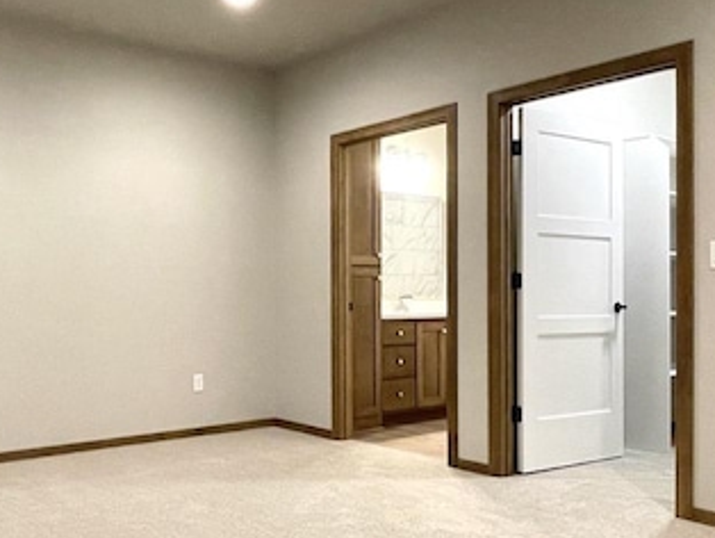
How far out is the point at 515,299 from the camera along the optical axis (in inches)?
173

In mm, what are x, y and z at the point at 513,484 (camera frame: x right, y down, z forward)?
(766, 1090, 4134)

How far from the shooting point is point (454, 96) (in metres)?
4.60

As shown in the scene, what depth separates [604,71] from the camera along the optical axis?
394cm

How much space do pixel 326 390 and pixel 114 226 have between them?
1787 mm

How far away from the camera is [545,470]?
4444 millimetres

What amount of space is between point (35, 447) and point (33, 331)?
69 centimetres

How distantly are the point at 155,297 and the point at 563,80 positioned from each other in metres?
2.75

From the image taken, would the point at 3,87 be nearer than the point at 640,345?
Yes

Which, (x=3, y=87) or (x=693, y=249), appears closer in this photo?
(x=693, y=249)

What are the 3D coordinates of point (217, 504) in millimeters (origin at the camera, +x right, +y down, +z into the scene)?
(-646, 1083, 3559)

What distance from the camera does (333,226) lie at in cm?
538

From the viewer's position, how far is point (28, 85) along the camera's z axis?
456cm

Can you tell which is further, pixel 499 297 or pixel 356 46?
pixel 356 46

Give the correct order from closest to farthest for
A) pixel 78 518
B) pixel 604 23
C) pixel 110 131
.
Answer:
pixel 78 518 < pixel 604 23 < pixel 110 131

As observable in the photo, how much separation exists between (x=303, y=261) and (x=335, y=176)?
0.65 metres

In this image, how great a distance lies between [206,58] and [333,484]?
120 inches

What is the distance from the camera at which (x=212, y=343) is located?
17.7 ft

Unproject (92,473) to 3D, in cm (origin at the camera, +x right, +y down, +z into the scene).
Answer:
(-144, 111, 412)

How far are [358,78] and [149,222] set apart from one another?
1.63 meters

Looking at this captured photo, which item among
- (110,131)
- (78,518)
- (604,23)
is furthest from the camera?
(110,131)

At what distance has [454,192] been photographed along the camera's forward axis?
4.58 metres

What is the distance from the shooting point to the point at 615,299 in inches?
196
